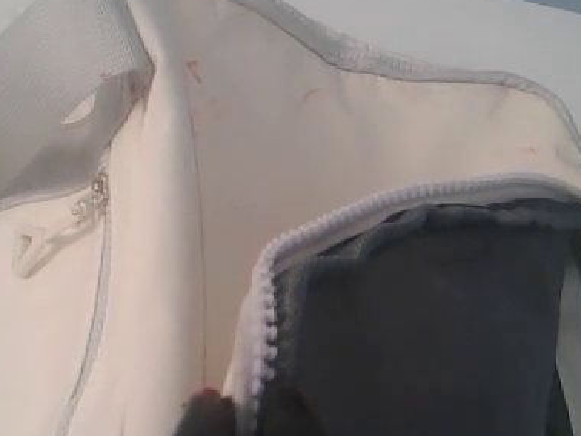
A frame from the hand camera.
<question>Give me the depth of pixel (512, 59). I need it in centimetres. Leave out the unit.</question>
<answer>59.1</answer>
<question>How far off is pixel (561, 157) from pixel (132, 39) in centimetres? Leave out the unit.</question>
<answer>19.1</answer>
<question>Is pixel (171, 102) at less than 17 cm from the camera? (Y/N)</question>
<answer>N.</answer>
